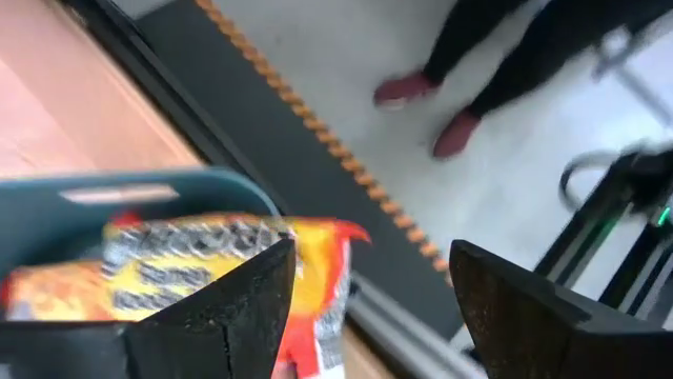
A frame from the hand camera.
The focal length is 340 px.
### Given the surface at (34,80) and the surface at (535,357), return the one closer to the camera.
surface at (535,357)

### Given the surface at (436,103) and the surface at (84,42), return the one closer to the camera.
surface at (84,42)

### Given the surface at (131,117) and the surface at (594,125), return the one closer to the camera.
surface at (131,117)

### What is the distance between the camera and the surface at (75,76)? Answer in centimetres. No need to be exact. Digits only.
23

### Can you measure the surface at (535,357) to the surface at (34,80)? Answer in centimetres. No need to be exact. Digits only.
31

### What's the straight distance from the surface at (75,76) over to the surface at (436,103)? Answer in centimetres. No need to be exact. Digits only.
121

